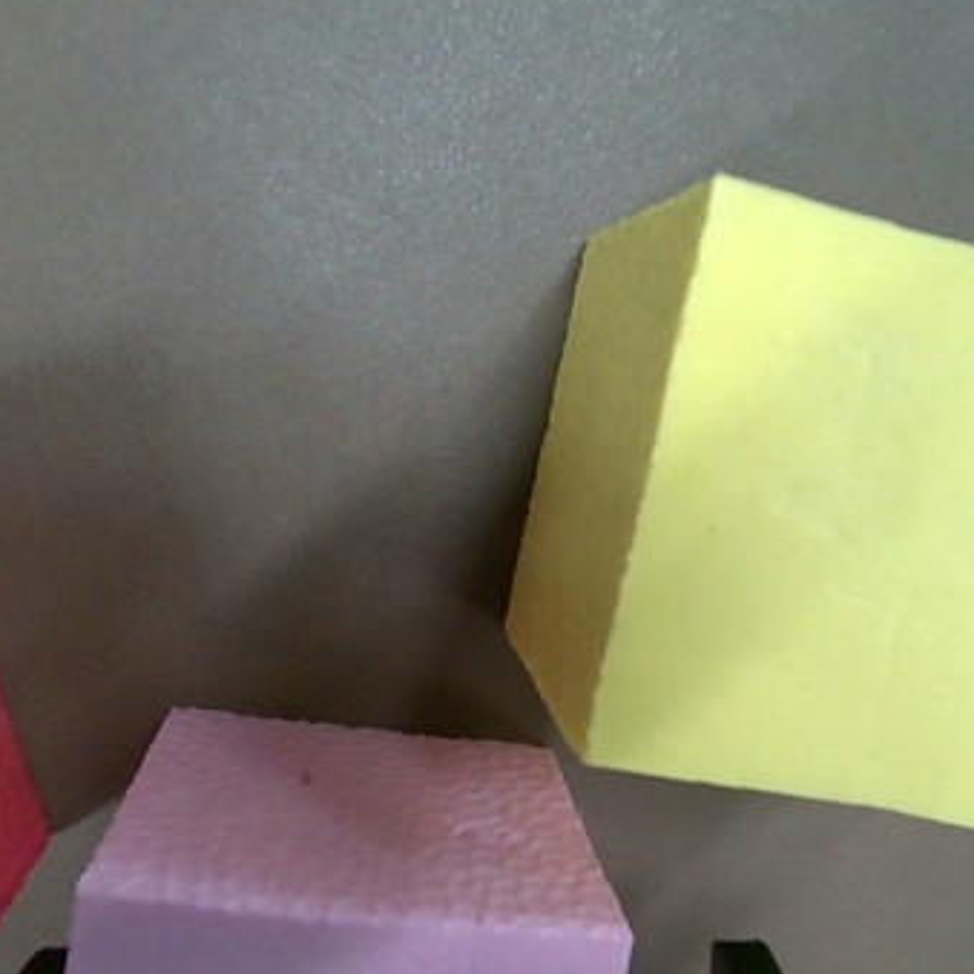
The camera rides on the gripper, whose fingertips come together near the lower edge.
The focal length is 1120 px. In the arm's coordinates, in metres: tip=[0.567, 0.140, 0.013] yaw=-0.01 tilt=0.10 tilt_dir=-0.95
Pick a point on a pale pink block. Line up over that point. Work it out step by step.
Pale pink block: pixel (351, 940)
Spot straight below the gripper: (404, 969)
Error right in the picture ≈ -0.005 m
Error up in the picture ≈ 0.028 m
Picture right, in the arm's axes = (cos(yaw), sin(yaw)) = (cos(-0.01), sin(-0.01)) = (1.000, -0.010)
Picture up, in the arm's axes = (-sin(yaw), cos(yaw)) = (0.010, 1.000)
Move = error right × picture right + error up × picture up = -0.005 × (1.000, -0.010) + 0.028 × (0.010, 1.000) = (-0.005, 0.028) m
Target = tip + move = (0.567, 0.140) + (-0.005, 0.028) = (0.562, 0.168) m
Length of the move = √((-0.005)² + 0.028²) = 0.028 m
Lined up before moving (within 0.02 m)? 0.028 ≥ 0.02, so no
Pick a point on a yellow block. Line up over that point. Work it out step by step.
Yellow block: pixel (877, 487)
Spot straight below the gripper: (404, 969)
Error right in the picture ≈ 0.049 m
Error up in the picture ≈ 0.075 m
Picture right, in the arm's axes = (cos(yaw), sin(yaw)) = (cos(-0.01), sin(-0.01)) = (1.000, -0.010)
Picture up, in the arm's axes = (-sin(yaw), cos(yaw)) = (0.010, 1.000)
Move = error right × picture right + error up × picture up = 0.049 × (1.000, -0.010) + 0.075 × (0.010, 1.000) = (0.050, 0.075) m
Target = tip + move = (0.567, 0.140) + (0.050, 0.075) = (0.617, 0.215) m
Length of the move = √(0.050² + 0.075²) = 0.090 m
Lined up before moving (within 0.02 m)? 0.090 ≥ 0.02, so no
